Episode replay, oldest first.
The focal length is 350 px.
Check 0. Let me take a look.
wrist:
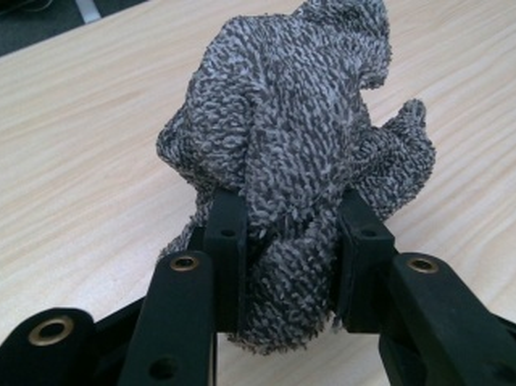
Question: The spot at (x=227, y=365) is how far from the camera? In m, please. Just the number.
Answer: 0.16

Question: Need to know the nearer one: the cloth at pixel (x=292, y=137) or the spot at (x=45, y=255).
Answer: cloth at pixel (x=292, y=137)

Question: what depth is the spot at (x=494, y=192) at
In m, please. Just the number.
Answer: 0.19

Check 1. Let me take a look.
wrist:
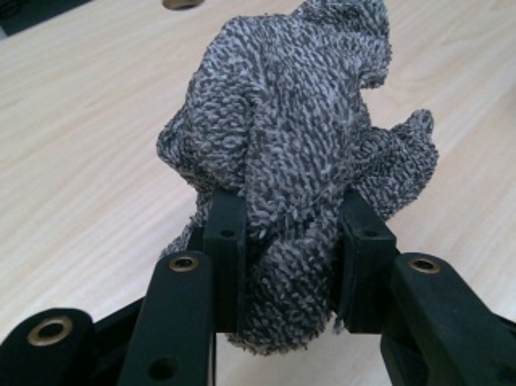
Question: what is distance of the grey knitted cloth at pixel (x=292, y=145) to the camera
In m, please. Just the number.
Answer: 0.08

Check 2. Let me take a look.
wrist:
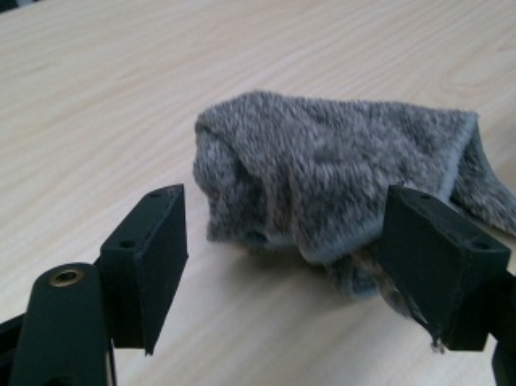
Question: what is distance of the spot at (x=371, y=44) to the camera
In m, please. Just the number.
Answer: 0.31

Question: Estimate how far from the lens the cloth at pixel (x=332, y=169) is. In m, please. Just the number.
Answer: 0.15

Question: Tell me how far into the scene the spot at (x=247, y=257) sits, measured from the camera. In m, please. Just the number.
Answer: 0.20

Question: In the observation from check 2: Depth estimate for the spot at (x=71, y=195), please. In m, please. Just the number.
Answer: 0.22

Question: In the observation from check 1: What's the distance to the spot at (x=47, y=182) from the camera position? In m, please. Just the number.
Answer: 0.25

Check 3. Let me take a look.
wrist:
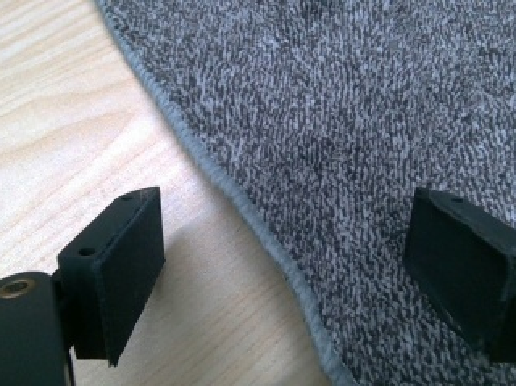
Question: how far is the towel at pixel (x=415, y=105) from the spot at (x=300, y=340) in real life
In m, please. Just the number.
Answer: 0.08

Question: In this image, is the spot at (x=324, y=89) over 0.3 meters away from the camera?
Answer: no

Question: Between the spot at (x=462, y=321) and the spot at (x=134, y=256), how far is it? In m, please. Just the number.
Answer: 0.07

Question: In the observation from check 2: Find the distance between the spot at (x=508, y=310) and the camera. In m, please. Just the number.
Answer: 0.07

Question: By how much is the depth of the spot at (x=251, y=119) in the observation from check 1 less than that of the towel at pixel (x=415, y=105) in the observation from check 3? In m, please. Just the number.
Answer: 0.02

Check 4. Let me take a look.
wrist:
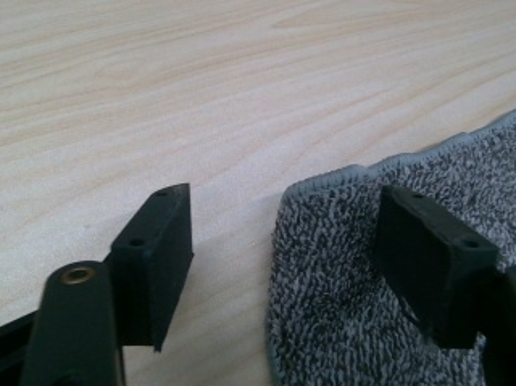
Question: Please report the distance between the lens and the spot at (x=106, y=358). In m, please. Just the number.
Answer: 0.05

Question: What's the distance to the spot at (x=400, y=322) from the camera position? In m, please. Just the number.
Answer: 0.09

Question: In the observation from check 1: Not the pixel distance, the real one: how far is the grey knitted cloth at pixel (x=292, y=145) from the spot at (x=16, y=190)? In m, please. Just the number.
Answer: 0.25

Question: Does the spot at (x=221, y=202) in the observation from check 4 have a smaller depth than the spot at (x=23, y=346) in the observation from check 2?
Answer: no

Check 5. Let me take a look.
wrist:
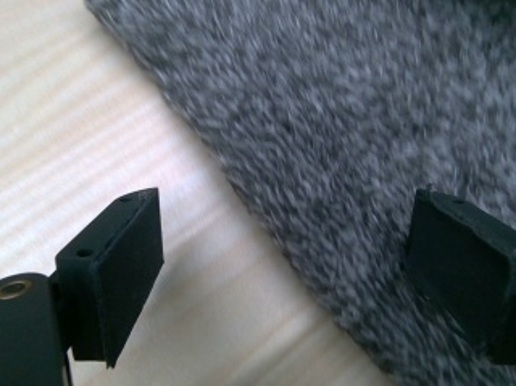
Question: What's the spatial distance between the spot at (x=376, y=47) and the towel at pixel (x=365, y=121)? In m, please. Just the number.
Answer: 0.04

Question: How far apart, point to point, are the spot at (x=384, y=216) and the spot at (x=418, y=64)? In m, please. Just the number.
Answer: 0.06

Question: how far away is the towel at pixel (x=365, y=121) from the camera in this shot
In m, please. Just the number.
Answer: 0.11

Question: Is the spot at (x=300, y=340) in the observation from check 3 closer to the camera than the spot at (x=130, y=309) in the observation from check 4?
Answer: no

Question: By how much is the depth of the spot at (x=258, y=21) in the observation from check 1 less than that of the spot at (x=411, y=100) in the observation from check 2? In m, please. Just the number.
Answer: 0.17

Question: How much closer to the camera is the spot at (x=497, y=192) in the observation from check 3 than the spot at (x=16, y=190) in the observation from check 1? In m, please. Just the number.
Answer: 0.15

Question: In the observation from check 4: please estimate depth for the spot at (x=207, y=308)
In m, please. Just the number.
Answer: 0.11

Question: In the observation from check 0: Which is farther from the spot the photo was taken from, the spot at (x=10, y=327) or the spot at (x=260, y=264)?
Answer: spot at (x=10, y=327)

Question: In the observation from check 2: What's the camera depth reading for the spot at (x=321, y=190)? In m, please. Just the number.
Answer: 0.15

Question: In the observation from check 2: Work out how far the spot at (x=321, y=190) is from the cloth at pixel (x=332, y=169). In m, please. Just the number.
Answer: 0.01

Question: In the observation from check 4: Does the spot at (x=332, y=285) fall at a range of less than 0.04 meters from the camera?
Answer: no

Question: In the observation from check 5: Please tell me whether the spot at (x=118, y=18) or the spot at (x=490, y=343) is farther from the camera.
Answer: spot at (x=118, y=18)

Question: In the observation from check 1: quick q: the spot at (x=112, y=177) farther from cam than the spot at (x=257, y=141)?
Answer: yes

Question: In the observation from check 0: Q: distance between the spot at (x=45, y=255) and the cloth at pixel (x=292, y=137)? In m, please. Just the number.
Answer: 0.17

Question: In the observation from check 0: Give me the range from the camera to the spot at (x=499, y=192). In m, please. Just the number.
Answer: 0.19

